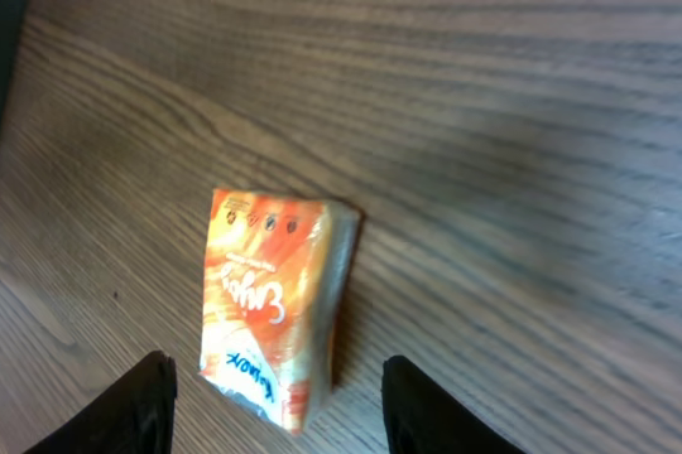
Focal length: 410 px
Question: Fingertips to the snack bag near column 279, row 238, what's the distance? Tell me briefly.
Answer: Around 48 millimeters to the snack bag near column 279, row 238.

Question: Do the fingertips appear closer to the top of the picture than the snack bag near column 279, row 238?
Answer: No.

